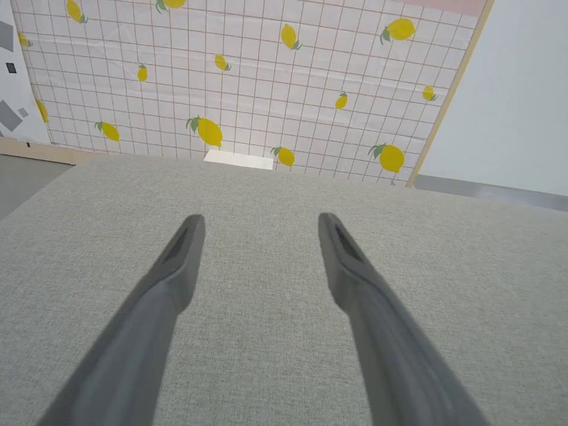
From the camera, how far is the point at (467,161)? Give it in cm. 118.7 cm
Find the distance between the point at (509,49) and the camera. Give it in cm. 94.8 cm
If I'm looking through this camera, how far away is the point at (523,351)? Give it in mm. 247 mm
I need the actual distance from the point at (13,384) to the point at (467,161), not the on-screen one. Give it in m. 1.392 m
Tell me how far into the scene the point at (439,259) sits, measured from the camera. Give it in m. 0.322 m
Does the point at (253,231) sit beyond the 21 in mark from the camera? no
